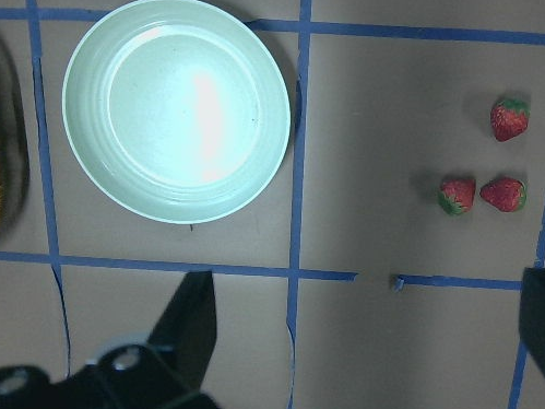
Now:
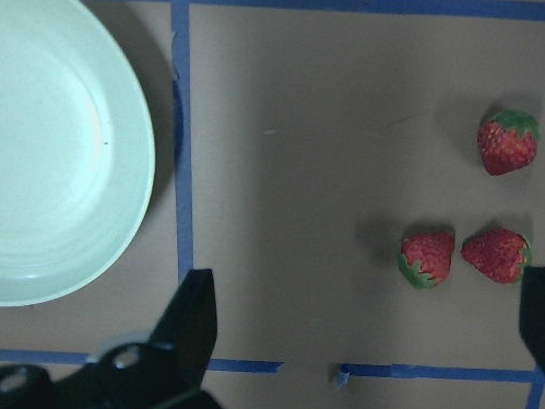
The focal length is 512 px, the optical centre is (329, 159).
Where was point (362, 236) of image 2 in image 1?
[414, 184]
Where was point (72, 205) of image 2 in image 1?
[228, 160]
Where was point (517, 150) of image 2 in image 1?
[515, 122]
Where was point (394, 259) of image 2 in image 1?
[436, 198]
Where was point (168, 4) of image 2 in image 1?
[297, 34]
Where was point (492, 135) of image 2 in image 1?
[499, 113]
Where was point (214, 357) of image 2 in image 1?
[311, 268]
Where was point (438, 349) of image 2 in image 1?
[464, 264]
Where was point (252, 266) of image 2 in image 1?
[341, 203]
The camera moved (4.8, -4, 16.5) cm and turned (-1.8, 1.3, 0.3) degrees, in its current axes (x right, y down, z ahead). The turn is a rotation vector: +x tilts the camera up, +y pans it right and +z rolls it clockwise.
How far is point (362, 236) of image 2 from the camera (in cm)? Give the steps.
Same point in image 1: (414, 184)
Lens distortion: small
Corrected for the turn = (414, 184) rotated by (1.8, -1.3, -0.3) degrees = (402, 167)
Parallax in y = 167 - 236 = -69 px
Pixels from centre = 167 - 159 = 8 px
Depth = (focal length * move down - pixels from centre * move ahead) / parallax = (512 * (-4) - 8 * 16.5) / (-69) = (-2048 - 132) / (-69) = -2180 / (-69) = 31.6 cm
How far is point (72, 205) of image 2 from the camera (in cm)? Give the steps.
Same point in image 1: (228, 160)
Lens distortion: small
Corrected for the turn = (228, 160) rotated by (1.8, -1.3, -0.3) degrees = (216, 144)
Parallax in x = 216 - 72 = 144 px
Pixels from centre = 216 - 329 = -113 px
Depth = (focal length * move right - pixels from centre * move ahead) / parallax = (512 * 4.8 - (-113) * 16.5) / 144 = (2457.6 - (-1864.5)) / 144 = 4322.1 / 144 = 30.0 cm
